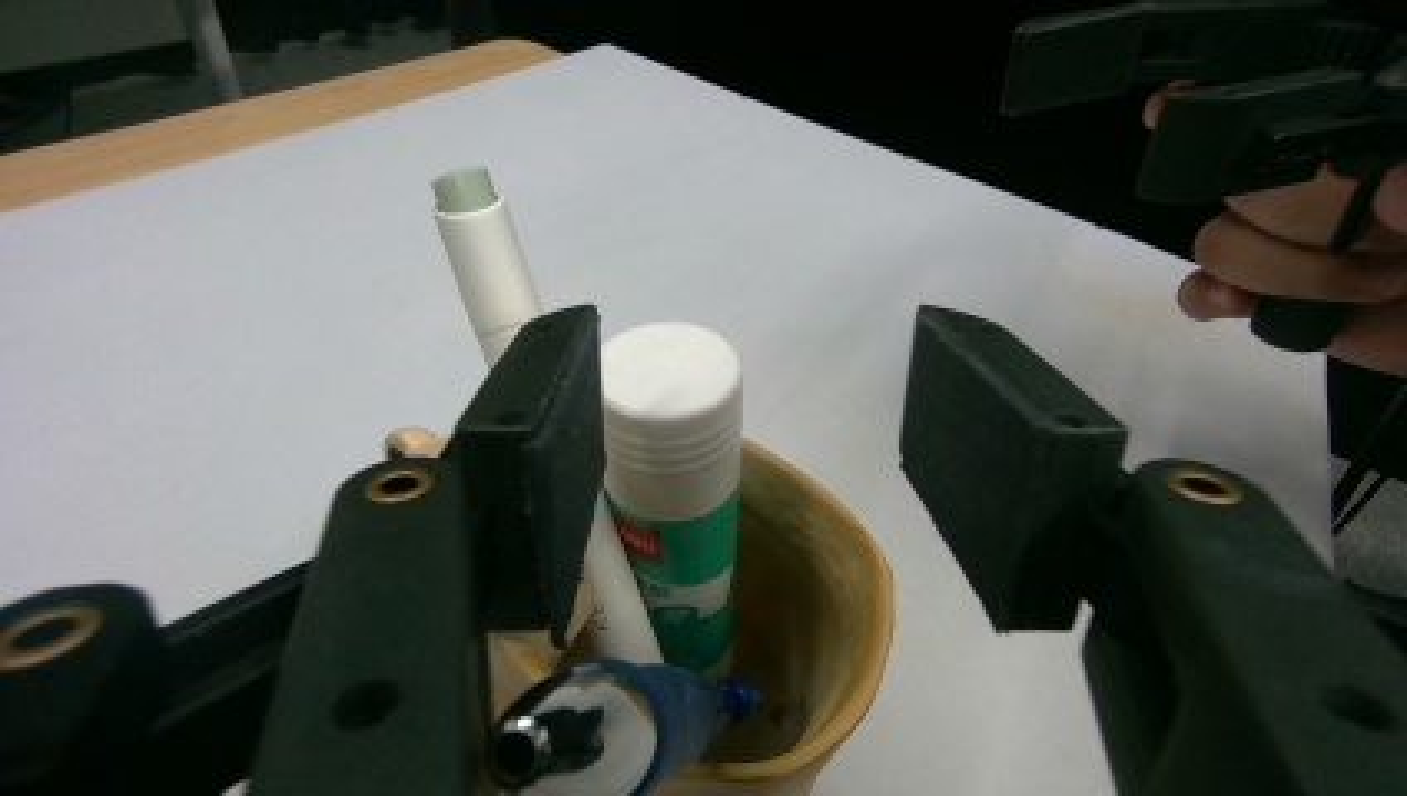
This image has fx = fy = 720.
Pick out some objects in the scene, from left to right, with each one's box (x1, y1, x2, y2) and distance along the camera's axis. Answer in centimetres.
1. white marker: [431, 166, 664, 663]; 12.3 cm
2. yellow cup: [491, 441, 893, 796]; 15.0 cm
3. green glue stick: [601, 322, 743, 677]; 11.6 cm

